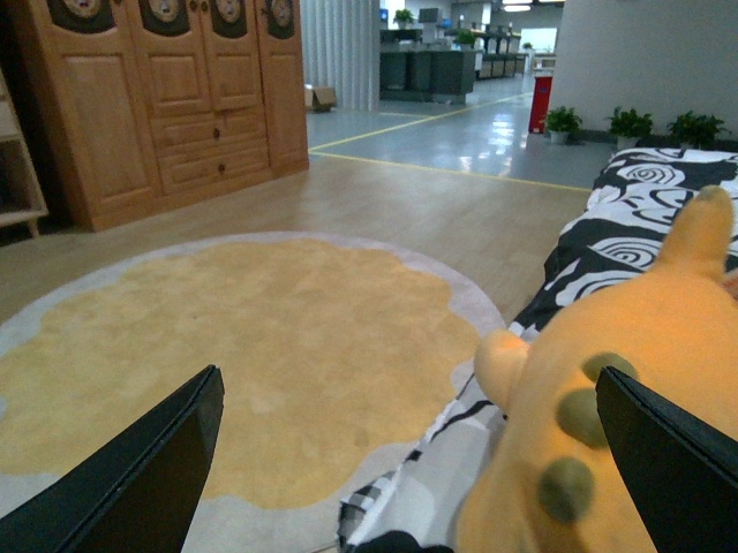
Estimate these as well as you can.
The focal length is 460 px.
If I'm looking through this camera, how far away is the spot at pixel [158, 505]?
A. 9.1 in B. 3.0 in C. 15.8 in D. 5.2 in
B
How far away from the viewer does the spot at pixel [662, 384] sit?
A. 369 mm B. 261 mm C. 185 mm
C
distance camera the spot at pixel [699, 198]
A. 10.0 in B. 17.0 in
A
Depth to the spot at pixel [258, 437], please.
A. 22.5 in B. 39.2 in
B
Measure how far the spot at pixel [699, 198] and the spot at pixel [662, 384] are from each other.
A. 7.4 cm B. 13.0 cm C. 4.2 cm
B
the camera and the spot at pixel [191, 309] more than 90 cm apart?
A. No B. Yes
B
